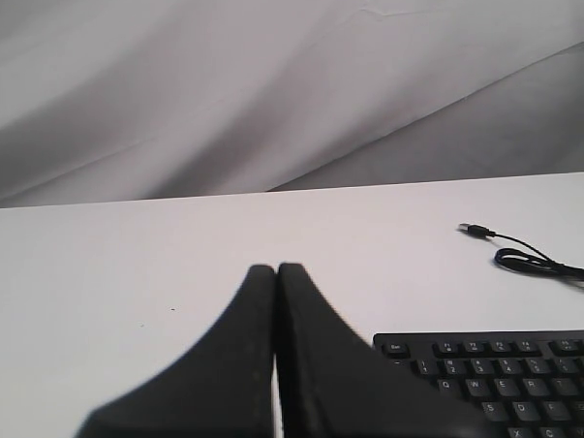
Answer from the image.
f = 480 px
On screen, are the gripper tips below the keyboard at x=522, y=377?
no
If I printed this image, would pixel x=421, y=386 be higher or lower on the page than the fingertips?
lower
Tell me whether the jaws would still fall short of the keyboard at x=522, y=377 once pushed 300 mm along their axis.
no
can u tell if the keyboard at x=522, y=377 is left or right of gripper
right
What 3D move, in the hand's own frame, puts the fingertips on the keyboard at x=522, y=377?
150 mm right, 136 mm down, 133 mm forward
